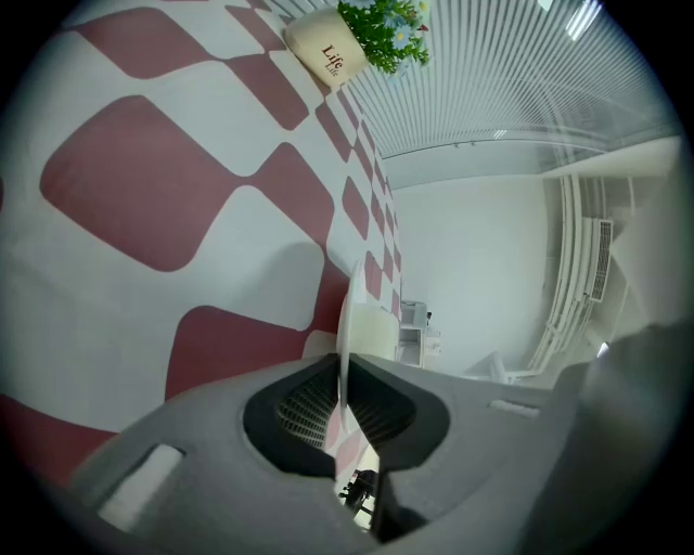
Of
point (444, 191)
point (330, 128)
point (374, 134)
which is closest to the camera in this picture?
point (330, 128)

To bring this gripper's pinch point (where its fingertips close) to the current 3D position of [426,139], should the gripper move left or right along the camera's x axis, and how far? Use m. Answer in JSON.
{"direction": "right", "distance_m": 0.447}

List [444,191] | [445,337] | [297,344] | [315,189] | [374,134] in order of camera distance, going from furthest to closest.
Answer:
[445,337] → [444,191] → [374,134] → [315,189] → [297,344]

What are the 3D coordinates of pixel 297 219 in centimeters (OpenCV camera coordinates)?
(-3.5, -4.5, 12.1)

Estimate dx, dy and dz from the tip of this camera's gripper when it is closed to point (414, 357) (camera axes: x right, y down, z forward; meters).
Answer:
(1.203, 1.317, 2.370)

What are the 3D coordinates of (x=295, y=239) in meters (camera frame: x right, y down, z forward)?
(-0.036, -0.028, 0.118)

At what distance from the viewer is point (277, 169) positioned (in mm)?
102

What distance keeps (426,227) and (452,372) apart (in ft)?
9.354

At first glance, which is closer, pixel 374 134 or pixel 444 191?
pixel 374 134

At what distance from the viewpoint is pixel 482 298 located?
2022 mm

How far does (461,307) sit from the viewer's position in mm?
2206

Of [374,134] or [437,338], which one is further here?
[437,338]

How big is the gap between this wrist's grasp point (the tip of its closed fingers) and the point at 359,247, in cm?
14.8

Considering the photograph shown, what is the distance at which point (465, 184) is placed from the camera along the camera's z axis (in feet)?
5.376

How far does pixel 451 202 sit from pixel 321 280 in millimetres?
2405

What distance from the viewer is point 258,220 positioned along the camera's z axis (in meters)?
0.090

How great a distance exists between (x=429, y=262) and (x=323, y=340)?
246.2 centimetres

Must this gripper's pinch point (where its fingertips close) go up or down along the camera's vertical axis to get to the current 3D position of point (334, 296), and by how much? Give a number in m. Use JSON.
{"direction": "up", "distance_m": 0.034}

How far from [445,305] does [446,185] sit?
1.744 metres

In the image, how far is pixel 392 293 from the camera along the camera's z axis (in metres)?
0.376

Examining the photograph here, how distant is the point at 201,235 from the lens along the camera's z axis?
0.200ft

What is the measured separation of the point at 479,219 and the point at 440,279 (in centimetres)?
99.9

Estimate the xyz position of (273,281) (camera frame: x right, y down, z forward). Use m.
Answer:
(-0.044, 0.003, 0.099)

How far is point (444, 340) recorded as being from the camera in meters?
2.503

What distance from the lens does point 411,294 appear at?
251.0cm

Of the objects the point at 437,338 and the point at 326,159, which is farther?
the point at 437,338

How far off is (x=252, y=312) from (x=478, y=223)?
2579mm
